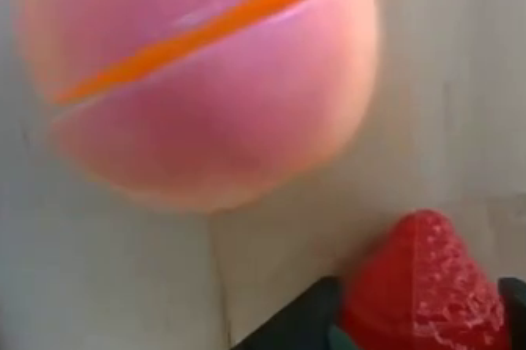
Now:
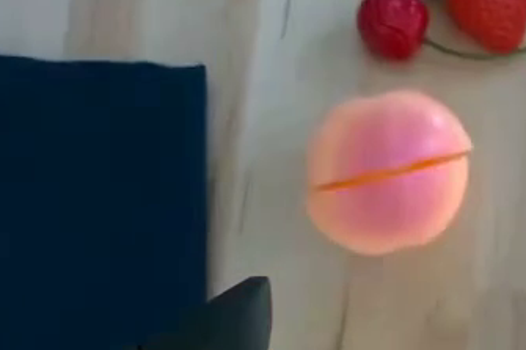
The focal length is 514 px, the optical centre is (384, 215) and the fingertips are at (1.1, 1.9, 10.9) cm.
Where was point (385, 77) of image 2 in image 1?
out of view
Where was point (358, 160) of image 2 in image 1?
[104, 32]
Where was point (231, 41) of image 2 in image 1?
out of view
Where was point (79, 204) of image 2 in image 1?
out of view
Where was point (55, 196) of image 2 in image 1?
out of view
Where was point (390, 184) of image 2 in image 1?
[195, 66]
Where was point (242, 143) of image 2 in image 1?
out of view
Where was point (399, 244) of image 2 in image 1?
[271, 181]
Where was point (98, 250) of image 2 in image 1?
out of view
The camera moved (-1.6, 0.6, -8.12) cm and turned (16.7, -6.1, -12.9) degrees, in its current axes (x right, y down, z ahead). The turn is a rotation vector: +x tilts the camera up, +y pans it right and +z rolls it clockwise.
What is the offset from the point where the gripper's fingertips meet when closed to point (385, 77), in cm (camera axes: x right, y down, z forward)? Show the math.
In image 1: out of view, so can't triangulate
Depth ≈ 19.7 cm
Right of the camera = (x - centre x) · depth / focal length = (385 - 384) · 19.7 / 514 = 0.0 cm
Down from the camera = (y - centre y) · depth / focal length = (77 - 215) · 19.7 / 514 = -5.3 cm
From the fingertips = (right, down, depth) - fingertips = (0.0, -5.3, 19.7) - (1.1, 1.9, 10.9) = (-1.1, -7.2, 8.8) cm
Is that point where the fingertips would close? no
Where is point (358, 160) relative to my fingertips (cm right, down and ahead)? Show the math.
In image 1: (104, 32)
Lens distortion: small
Without the rotation = (104, 32) rotated by (-16.7, 6.1, 12.9) degrees = (213, 148)
Disparity in x = 213 - 358 = -145 px
Pixels from centre = 213 - 384 = -171 px
Depth = (focal length · move right - pixels from centre · move ahead) / disparity = (514 · (-1.6) - (-171) · (-8.12)) / (-145) = (-822.4 - 1388.52) / (-145) = -2210.92 / (-145) = 15.2 cm
Right of the camera = (x - centre x) · depth / focal length = (358 - 384) · 15.2 / 514 = -0.8 cm
Down from the camera = (y - centre y) · depth / focal length = (160 - 215) · 15.2 / 514 = -1.6 cm
From the fingertips = (right, down, depth) - fingertips = (-0.8, -1.6, 15.2) - (1.1, 1.9, 10.9) = (-1.9, -3.5, 4.3) cm
Is that point where the fingertips would close? no
